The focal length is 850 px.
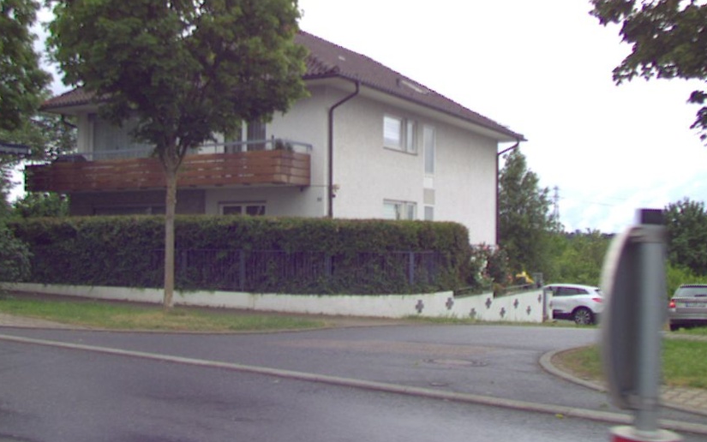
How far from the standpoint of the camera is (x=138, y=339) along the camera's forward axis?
1221cm

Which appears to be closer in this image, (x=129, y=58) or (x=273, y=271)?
(x=129, y=58)

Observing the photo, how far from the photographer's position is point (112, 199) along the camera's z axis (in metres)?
28.2

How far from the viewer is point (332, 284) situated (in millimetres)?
19481

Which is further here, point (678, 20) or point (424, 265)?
point (424, 265)

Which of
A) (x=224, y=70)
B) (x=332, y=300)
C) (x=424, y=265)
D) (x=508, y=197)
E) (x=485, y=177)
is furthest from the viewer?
(x=508, y=197)

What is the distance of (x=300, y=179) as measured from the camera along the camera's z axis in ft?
80.4

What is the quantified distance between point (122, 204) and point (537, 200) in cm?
2427

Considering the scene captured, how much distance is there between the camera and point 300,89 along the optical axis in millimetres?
16734

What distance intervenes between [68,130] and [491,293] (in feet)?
54.5

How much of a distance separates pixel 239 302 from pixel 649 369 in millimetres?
12454

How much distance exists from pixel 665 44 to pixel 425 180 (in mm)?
19961

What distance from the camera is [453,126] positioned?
3294 cm

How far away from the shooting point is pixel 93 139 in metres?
29.7

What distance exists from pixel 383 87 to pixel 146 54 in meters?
14.1

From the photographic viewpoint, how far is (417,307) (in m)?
20.2

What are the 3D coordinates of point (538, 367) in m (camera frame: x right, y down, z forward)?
(2.09, 1.64, 9.96)

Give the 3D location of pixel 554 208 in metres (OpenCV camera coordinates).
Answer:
(10.26, -0.64, 44.99)

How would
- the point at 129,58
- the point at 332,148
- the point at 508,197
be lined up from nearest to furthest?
the point at 129,58, the point at 332,148, the point at 508,197

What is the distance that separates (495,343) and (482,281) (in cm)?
1091

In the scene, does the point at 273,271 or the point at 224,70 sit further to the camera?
the point at 273,271

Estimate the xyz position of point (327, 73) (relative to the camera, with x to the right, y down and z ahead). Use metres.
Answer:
(-0.74, -3.98, 23.65)

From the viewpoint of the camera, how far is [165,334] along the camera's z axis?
43.7ft
